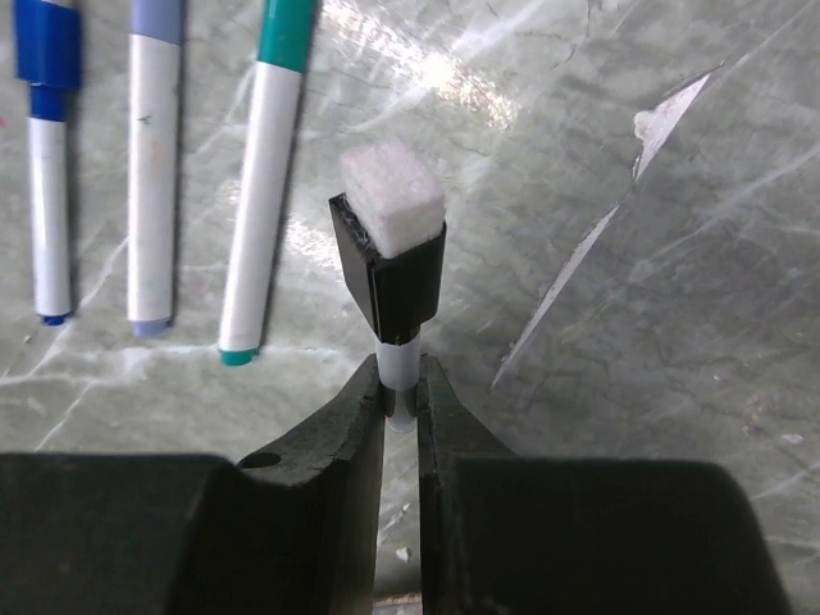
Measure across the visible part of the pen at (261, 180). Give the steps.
Physical span ≈ 1.2 cm
Edges: (243, 178), (283, 184)
Span in pixels = √((283 - 243)² + (184 - 178)²) = 40 px
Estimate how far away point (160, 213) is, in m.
0.16
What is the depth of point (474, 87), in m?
0.13
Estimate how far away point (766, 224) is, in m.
0.13
